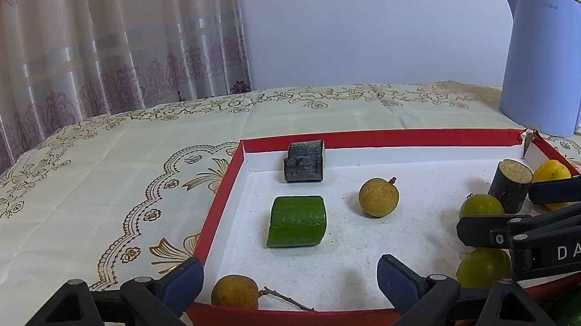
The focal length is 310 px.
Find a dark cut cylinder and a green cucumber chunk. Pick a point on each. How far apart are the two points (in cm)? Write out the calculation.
Dark cut cylinder: pixel (513, 178), depth: about 20.1 cm
Green cucumber chunk: pixel (296, 217), depth: about 19.6 cm
Offset across the image: about 17.5 cm
Depth offset = 20.1 - 19.6 = 0.5 cm
Distance = sqrt(offset across the image^2 + depth offset^2) = sqrt(17.5^2 + 0.5^2) = 17.5 cm
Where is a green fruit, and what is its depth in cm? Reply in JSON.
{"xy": [483, 266], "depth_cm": 14.5}
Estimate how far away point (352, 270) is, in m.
0.190
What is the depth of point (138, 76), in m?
0.823
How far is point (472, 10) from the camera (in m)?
0.799
